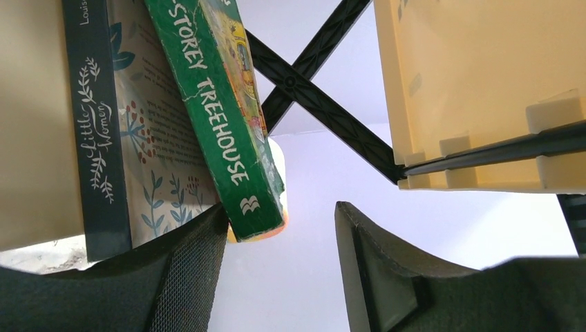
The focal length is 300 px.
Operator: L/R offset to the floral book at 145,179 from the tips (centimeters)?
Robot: Close to 6.4cm to the left.
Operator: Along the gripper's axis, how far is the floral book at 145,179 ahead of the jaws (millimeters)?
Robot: About 6mm.
